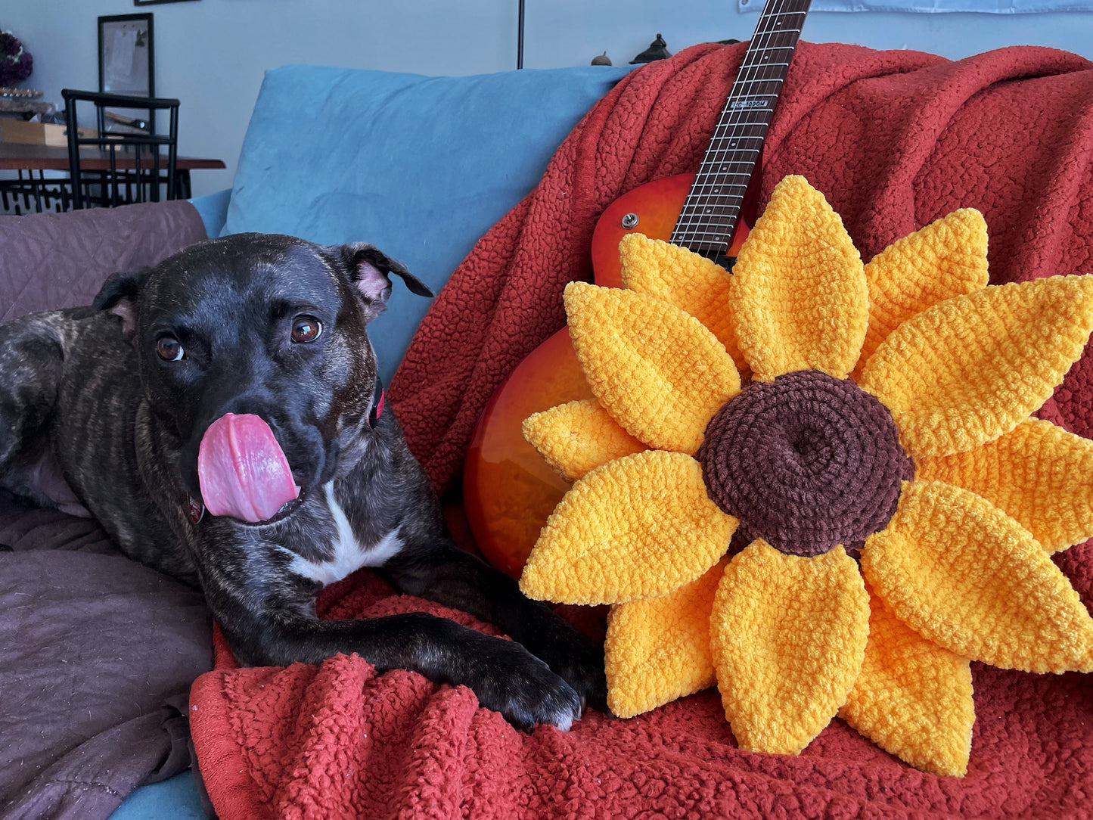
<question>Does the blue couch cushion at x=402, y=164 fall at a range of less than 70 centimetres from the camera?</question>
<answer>No.</answer>
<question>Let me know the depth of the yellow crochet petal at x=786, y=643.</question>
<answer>76.7 centimetres.</answer>
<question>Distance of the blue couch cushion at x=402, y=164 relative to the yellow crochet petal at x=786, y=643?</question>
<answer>87.2 centimetres.</answer>
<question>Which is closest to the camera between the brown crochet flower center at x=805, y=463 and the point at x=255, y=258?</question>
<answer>The brown crochet flower center at x=805, y=463.</answer>
